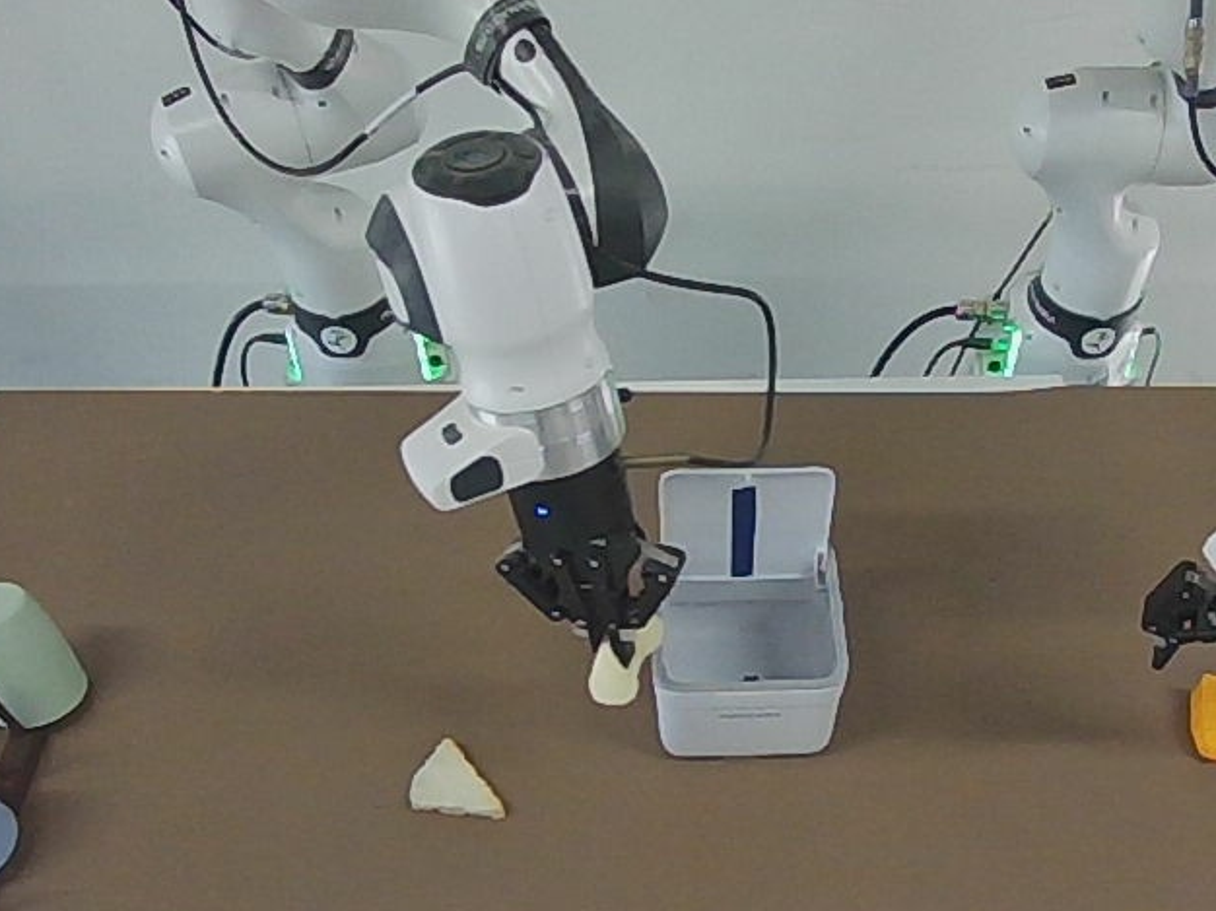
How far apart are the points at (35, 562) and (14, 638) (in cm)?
19.7
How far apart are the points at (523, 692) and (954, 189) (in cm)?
118.0
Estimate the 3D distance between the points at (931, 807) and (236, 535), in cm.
68.3
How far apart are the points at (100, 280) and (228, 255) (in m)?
0.206
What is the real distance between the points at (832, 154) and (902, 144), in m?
0.102
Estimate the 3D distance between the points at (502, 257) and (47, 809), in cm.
64.1
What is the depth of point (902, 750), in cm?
99.9
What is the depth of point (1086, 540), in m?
1.134
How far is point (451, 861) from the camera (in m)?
0.931
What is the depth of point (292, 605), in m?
1.073
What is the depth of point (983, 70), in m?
1.640
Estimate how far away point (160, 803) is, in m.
0.954
